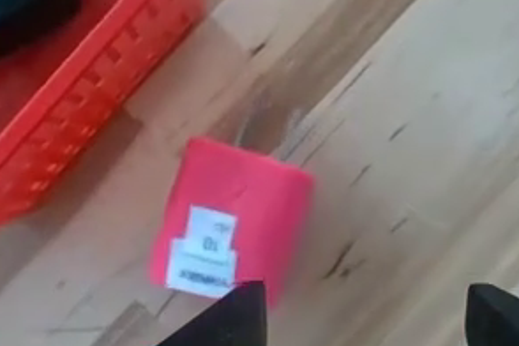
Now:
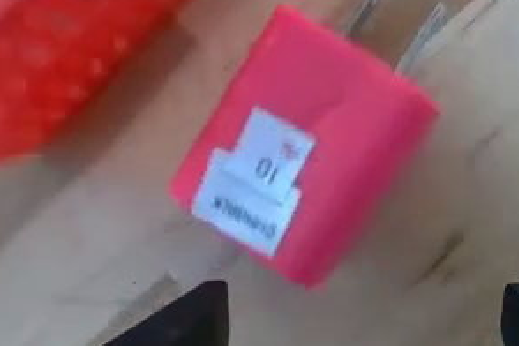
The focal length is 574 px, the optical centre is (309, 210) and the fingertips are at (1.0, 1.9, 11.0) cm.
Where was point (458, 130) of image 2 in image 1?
[343, 167]
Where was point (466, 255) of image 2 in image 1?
[354, 257]
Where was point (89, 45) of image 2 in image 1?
[69, 134]
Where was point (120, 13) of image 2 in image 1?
[91, 110]
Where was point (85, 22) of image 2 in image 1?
[69, 119]
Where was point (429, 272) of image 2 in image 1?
[331, 272]
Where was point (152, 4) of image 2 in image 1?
[111, 101]
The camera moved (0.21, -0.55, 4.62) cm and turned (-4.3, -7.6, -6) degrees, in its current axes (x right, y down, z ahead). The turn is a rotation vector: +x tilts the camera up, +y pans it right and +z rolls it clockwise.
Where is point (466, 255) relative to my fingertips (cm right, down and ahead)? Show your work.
In image 1: (354, 257)
Lens distortion: small
Corrected for the turn = (354, 257) rotated by (4.3, 7.6, 6) degrees = (428, 223)
Shift in x = 428 - 466 = -38 px
Pixels from centre = 428 - 309 = 119 px
Depth = (focal length · move right - pixels from centre · move ahead) / shift = (574 · 0.21 - 119 · 4.62) / (-38) = (120.54 - 549.78) / (-38) = -429.24 / (-38) = 11.3 cm
Right of the camera = (x - centre x) · depth / focal length = (466 - 309) · 11.3 / 574 = 3.1 cm
Down from the camera = (y - centre y) · depth / focal length = (255 - 210) · 11.3 / 574 = 0.9 cm
Offset = (right, down, depth) - fingertips = (3.1, 0.9, 11.3) - (1.0, 1.9, 11.0) = (2.1, -1.0, 0.3) cm
Would closing now pinch that exact spot? maybe
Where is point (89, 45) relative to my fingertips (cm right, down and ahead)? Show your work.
In image 1: (69, 134)
Lens distortion: small
Corrected for the turn = (69, 134) rotated by (4.3, 7.6, 6) degrees = (162, 74)
Shift in x = 162 - 89 = 73 px
Pixels from centre = 162 - 309 = -147 px
Depth = (focal length · move right - pixels from centre · move ahead) / shift = (574 · 0.21 - (-147) · 4.62) / 73 = (120.54 - (-679.14)) / 73 = 799.68 / 73 = 11.0 cm
Right of the camera = (x - centre x) · depth / focal length = (89 - 309) · 11.0 / 574 = -4.2 cm
Down from the camera = (y - centre y) · depth / focal length = (45 - 210) · 11.0 / 574 = -3.2 cm
Offset = (right, down, depth) - fingertips = (-4.2, -3.2, 11.0) - (1.0, 1.9, 11.0) = (-5.2, -5.1, 0.0) cm
Would closing now pinch that exact spot? no
